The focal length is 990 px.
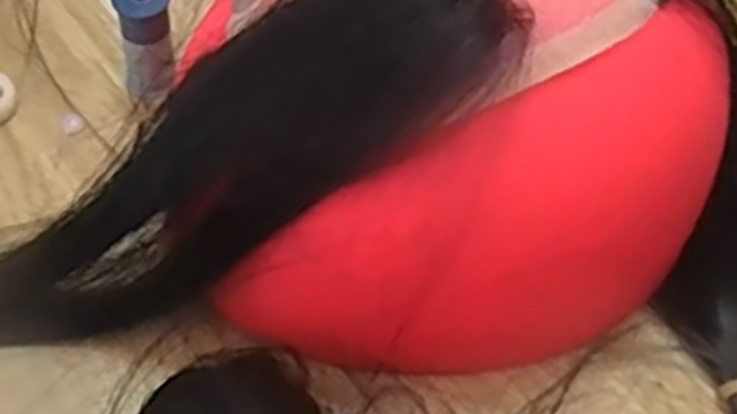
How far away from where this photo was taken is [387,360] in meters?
0.30

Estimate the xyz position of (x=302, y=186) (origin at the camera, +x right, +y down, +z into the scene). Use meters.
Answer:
(-0.019, -0.006, 0.280)

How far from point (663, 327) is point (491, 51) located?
14.1cm

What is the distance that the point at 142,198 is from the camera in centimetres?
30.2

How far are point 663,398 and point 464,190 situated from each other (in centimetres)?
12.3

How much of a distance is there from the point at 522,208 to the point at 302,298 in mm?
68

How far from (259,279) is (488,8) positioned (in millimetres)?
102

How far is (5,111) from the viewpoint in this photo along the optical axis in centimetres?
38.7

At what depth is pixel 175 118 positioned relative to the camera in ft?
0.96

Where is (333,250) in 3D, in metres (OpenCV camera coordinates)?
(-0.010, 0.012, 0.279)

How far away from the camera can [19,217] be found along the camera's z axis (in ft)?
1.20

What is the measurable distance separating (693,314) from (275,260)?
16.0 cm

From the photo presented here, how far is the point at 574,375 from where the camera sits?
350 mm

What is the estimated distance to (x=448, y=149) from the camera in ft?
0.88

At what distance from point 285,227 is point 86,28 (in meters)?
0.18

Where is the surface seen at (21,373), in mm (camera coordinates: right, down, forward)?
(-117, 56, 329)

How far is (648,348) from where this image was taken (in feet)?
1.16

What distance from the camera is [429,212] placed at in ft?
0.89
